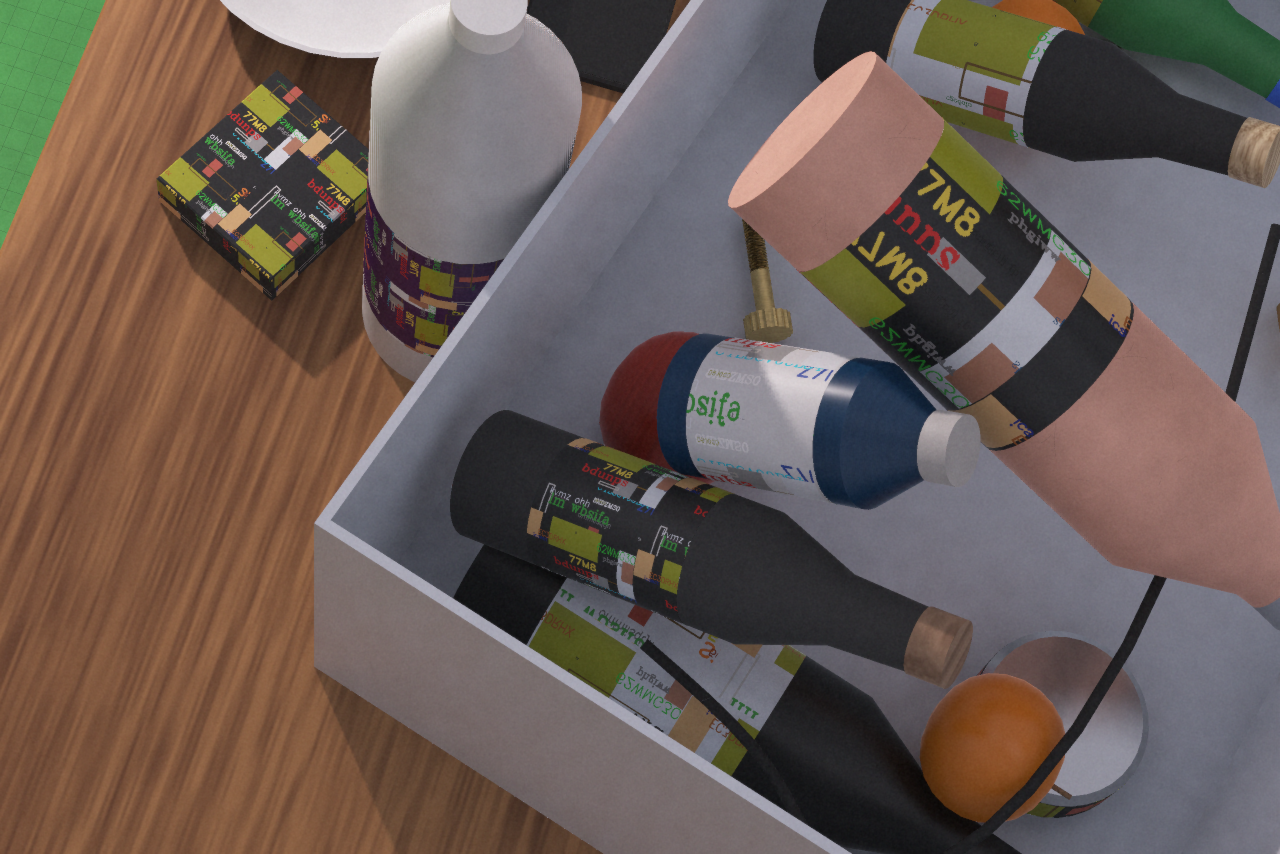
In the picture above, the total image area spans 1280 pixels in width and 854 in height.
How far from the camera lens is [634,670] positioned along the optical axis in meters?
1.186

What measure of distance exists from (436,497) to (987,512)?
275 mm

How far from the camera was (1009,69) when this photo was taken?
126.9cm

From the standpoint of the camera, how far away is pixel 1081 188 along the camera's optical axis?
1.378 metres

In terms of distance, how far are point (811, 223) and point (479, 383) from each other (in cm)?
18.9

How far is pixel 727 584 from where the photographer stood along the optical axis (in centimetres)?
109.5

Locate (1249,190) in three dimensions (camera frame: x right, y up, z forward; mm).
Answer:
(321, 125, 1389)

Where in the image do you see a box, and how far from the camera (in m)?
[270, 184], 1.299 m

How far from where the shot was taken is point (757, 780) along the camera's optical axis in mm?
1184

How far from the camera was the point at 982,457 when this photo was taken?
4.328 feet

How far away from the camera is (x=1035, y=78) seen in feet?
4.146

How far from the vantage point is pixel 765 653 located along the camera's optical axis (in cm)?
119.6

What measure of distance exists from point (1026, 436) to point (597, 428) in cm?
26.7

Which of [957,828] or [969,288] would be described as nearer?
[969,288]

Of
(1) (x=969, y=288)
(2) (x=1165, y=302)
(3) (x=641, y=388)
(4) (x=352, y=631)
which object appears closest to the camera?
(1) (x=969, y=288)

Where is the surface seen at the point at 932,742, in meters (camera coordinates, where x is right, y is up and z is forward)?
(0.131, -0.141, 1.181)

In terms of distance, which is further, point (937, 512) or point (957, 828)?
point (937, 512)

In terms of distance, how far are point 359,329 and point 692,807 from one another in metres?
0.347
